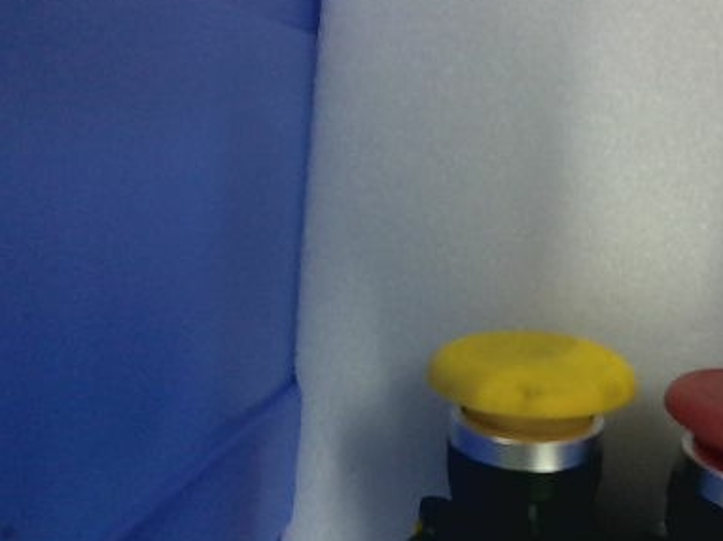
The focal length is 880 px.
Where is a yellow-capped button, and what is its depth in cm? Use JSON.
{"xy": [523, 383], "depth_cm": 16.1}
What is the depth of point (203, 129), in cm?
13.0
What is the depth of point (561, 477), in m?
0.16
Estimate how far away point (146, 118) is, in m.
0.11
